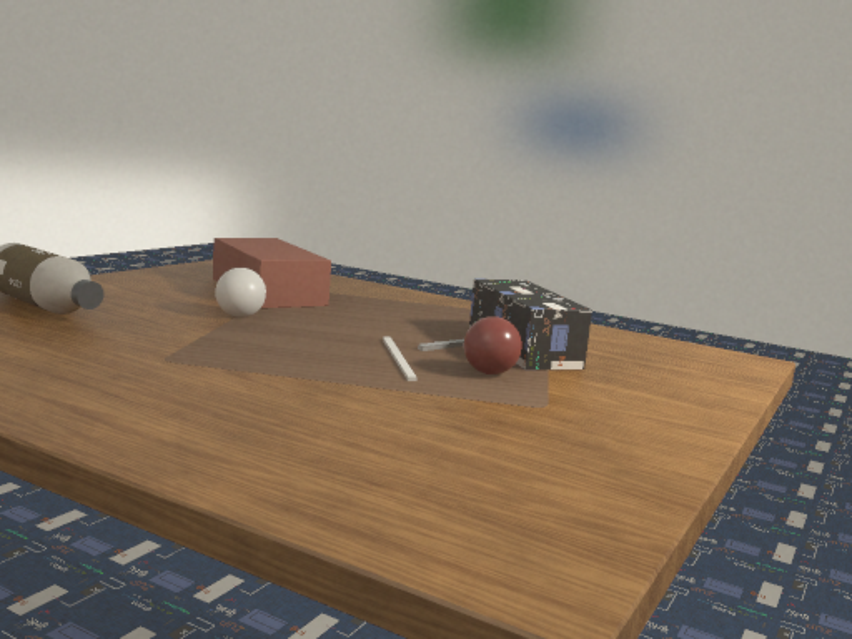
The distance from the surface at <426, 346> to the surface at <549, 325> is 13.4 centimetres.
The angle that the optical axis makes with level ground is 13 deg.
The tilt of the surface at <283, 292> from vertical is 0 deg.
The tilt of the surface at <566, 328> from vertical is 0 deg.
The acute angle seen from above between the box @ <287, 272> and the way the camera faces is 32 deg.
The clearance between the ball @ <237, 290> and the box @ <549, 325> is 23.9 centimetres.
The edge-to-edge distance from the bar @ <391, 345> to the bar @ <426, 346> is 2.5 centimetres.
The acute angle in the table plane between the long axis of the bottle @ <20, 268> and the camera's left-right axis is 39 deg.
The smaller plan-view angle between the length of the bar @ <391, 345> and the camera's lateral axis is 78 deg.
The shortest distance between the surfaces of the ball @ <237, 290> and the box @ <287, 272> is 2.3 centimetres.
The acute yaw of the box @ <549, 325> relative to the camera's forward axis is 20 deg.
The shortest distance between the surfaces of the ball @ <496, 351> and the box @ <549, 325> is 1.5 centimetres.
